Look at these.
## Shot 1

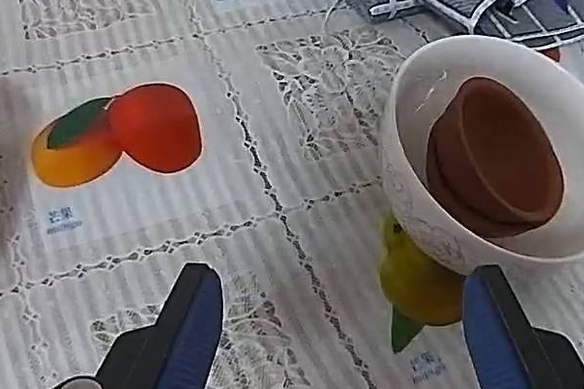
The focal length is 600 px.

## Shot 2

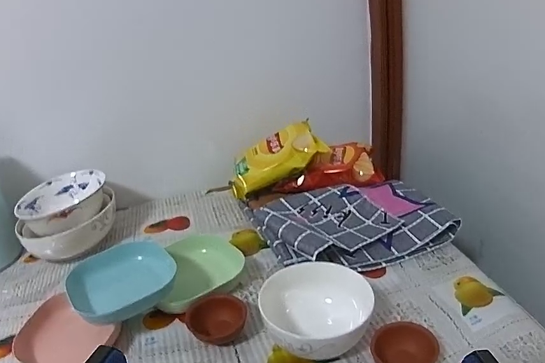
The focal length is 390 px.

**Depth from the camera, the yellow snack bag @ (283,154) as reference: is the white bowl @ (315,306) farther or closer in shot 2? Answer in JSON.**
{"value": "closer"}

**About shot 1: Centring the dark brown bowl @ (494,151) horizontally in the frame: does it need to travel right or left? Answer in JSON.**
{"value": "left"}

